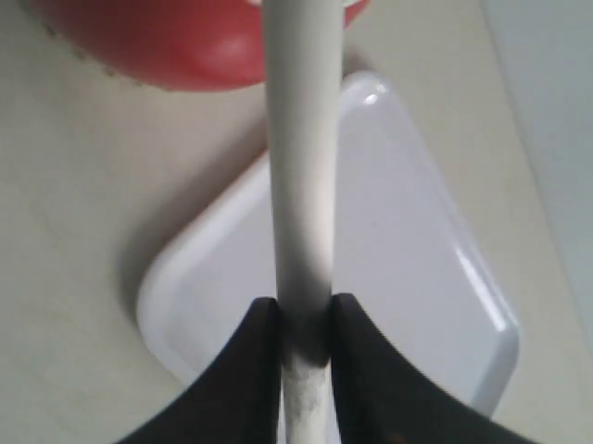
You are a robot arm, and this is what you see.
<question>What's the z-distance of the surface at (x=281, y=142) from the camera? [cm] Reply in plain English.</question>
<answer>I'd estimate 8.3 centimeters.</answer>
<question>Estimate the real-world distance between the surface at (x=269, y=385) and the surface at (x=95, y=30). [cm] Reply in plain English.</question>
<answer>They're about 11.9 centimeters apart.</answer>
<question>What's the depth of the surface at (x=269, y=385) in this frame? [cm] Reply in plain English.</question>
<answer>8.9 centimeters, roughly.</answer>
<question>Figure out whether the surface at (x=438, y=87) or the surface at (x=119, y=419) is nearer the camera. Reply in plain English.</question>
<answer>That's the surface at (x=119, y=419).</answer>
<question>Looking from the camera, how much further away is the surface at (x=29, y=117) than the surface at (x=95, y=30)? [cm] Reply in plain English.</question>
<answer>Roughly 3.6 centimeters.</answer>
<question>Roughly how far is the surface at (x=29, y=117) from the surface at (x=386, y=48) in the actual scene? [cm] Reply in plain English.</question>
<answer>~21.4 centimeters</answer>
<question>what is distance of the surface at (x=386, y=48) to the camera
[cm] Reply in plain English.</question>
<answer>Roughly 29.9 centimeters from the viewpoint.</answer>
